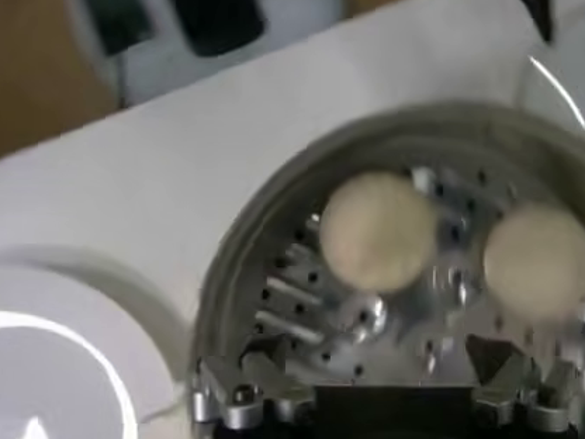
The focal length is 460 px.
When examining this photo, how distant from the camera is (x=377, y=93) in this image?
18.52 inches

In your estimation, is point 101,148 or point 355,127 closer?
point 355,127

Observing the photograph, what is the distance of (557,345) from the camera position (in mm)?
304

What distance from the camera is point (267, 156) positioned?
467 millimetres

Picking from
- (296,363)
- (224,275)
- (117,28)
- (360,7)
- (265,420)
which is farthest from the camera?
(360,7)

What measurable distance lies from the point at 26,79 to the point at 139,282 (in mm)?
1031

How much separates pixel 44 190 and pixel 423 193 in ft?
1.17

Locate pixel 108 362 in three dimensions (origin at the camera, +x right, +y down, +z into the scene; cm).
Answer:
(-16.7, 13.2, 44.6)

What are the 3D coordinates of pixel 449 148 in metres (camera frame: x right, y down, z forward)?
(0.110, -0.050, 0.313)

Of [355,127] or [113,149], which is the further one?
[113,149]

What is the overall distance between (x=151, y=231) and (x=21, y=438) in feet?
0.72

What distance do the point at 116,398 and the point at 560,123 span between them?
1.725ft

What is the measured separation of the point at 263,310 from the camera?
31.2 centimetres

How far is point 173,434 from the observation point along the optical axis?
433 mm

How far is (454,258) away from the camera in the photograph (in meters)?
0.31

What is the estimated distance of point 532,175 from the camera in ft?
1.00

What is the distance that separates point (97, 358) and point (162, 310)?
6.9 centimetres

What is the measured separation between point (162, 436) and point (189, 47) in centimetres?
78.5

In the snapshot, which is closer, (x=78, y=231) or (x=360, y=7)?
(x=78, y=231)

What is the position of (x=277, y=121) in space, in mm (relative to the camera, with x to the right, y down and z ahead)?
(-13, -97, 469)

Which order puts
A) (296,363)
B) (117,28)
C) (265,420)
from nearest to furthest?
1. (265,420)
2. (296,363)
3. (117,28)

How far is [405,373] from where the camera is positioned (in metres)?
0.31

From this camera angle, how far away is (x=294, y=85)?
18.56 inches
